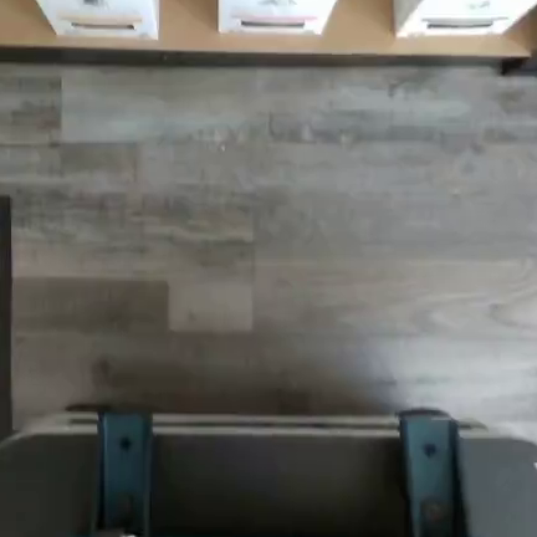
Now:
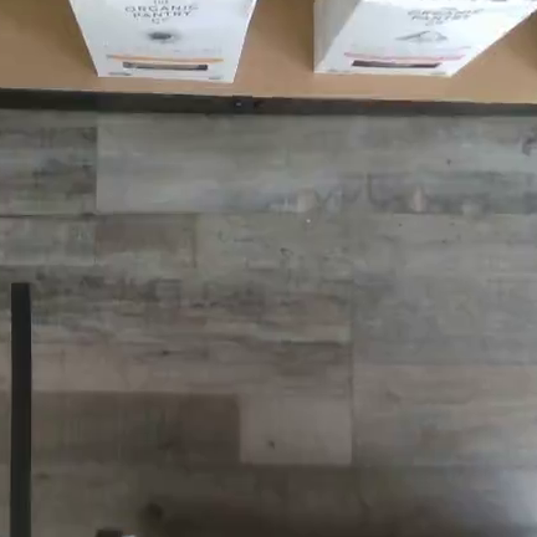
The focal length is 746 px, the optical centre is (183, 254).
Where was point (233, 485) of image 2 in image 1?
[162, 347]
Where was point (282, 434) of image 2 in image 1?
[200, 309]
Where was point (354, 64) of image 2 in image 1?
[242, 24]
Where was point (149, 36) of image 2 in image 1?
[82, 1]
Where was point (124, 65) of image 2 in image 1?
[73, 25]
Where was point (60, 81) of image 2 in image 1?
[29, 39]
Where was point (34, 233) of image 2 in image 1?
[13, 157]
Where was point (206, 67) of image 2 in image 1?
[133, 27]
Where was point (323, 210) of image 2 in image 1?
[234, 140]
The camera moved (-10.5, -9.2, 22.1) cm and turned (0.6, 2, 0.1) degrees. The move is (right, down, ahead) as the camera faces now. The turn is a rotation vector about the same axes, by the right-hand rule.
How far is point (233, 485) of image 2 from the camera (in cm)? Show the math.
Same point in image 1: (162, 347)
Lens distortion: small
With the camera's turn undone = (162, 347) rotated by (-0.6, -2, -0.1) degrees = (136, 355)
Shift in y = 355 - 485 = -130 px
Pixels from centre = 355 - 254 = 101 px
Depth = (focal length * move down - pixels from centre * move ahead) / shift = (746 * (-9.2) - 101 * 22.1) / (-130) = (-6863.2 - 2232.1) / (-130) = -9095.3 / (-130) = 70.0 cm
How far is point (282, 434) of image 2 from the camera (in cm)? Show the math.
Same point in image 1: (200, 309)
Lens distortion: small
With the camera's turn undone = (200, 309) rotated by (-0.6, -2, -0.1) degrees = (174, 317)
Shift in y = 317 - 434 = -117 px
Pixels from centre = 317 - 254 = 63 px
Depth = (focal length * move down - pixels from centre * move ahead) / shift = (746 * (-9.2) - 63 * 22.1) / (-117) = (-6863.2 - 1392.3) / (-117) = -8255.5 / (-117) = 70.6 cm
